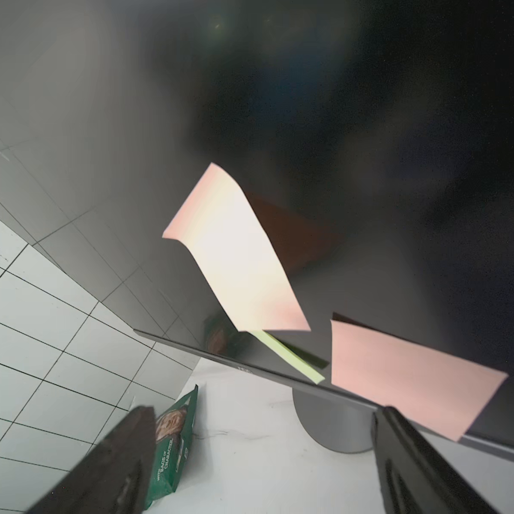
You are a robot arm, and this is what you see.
Q: Would you need to slide right to line up with the green sticky note at (288, 357)? Answer yes or no.
A: yes
